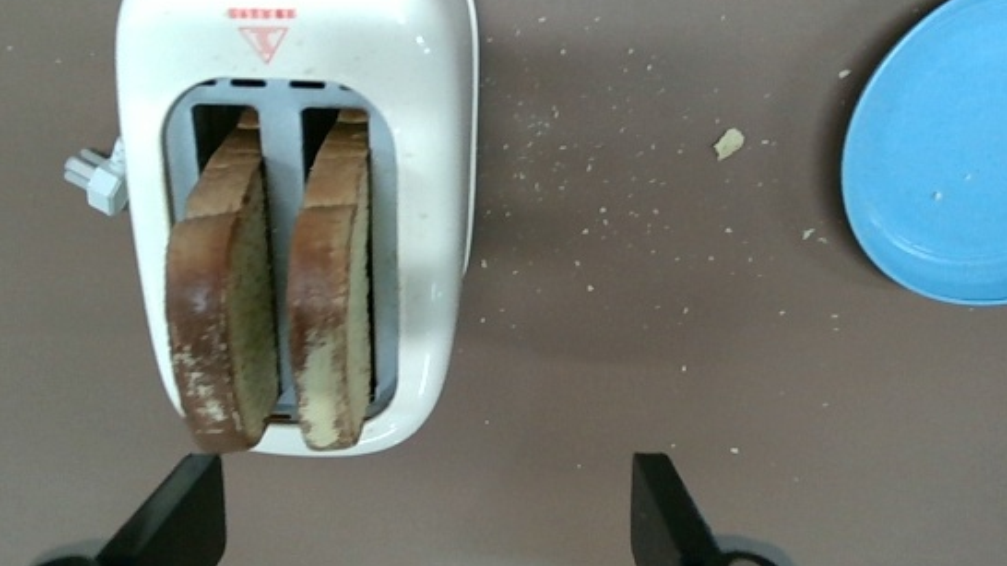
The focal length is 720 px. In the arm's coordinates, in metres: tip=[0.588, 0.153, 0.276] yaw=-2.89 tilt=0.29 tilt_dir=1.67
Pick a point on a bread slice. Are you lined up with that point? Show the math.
Bread slice: at (331, 235)
Where the gripper would land: (464, 228)
Error right in the picture ≈ -0.038 m
Error up in the picture ≈ 0.026 m
Picture right, in the arm's axes = (cos(yaw), sin(yaw)) = (cos(-2.89), sin(-2.89)) = (-0.969, -0.249)
Picture up, in the arm's axes = (-sin(yaw), cos(yaw)) = (0.249, -0.969)
Move = error right × picture right + error up × picture up = -0.038 × (-0.969, -0.249) + 0.026 × (0.249, -0.969) = (0.043, -0.016) m
Target = tip + move = (0.588, 0.153) + (0.043, -0.016) = (0.631, 0.137) m
Length of the move = √(0.043² + (-0.016)²) = 0.046 m
Lined up (within 0.02 m)? 0.046 ≥ 0.02, so no
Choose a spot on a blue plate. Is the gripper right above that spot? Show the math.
Blue plate: at (950, 165)
Where the gripper would land: (464, 228)
Error right in the picture ≈ 0.282 m
Error up in the picture ≈ -0.020 m, after correcting for the viewing angle (in raw pixels, the point is above the landing spot)
Picture right, in the arm's axes = (cos(yaw), sin(yaw)) = (cos(-2.89), sin(-2.89)) = (-0.969, -0.249)
Picture up, in the arm's axes = (-sin(yaw), cos(yaw)) = (0.249, -0.969)
Move = error right × picture right + error up × picture up = 0.282 × (-0.969, -0.249) + (-0.020) × (0.249, -0.969) = (-0.278, -0.051) m
Target = tip + move = (0.588, 0.153) + (-0.278, -0.051) = (0.310, 0.102) m
Length of the move = √((-0.278)² + (-0.051)²) = 0.283 m
Lined up (within 0.02 m)? 0.283 ≥ 0.02, so no
